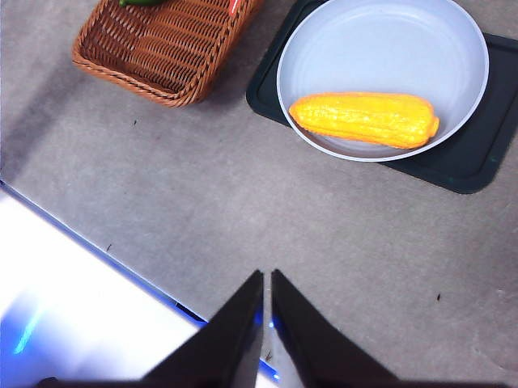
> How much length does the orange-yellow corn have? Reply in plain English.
I make the orange-yellow corn about 140 mm.
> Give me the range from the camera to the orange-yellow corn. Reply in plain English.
It's 330 mm away.
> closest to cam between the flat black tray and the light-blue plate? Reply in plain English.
The flat black tray, I think.
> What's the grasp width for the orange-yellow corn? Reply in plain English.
Maybe 45 mm.
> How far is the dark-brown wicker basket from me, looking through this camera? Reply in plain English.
Estimated at 469 mm.
